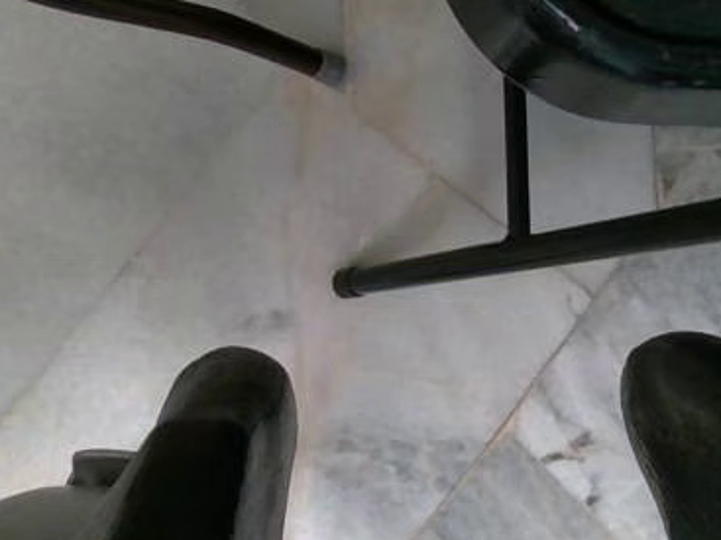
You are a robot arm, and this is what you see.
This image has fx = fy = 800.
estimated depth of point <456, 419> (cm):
64.1
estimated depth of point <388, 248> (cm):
64.4
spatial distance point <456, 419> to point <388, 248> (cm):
15.0
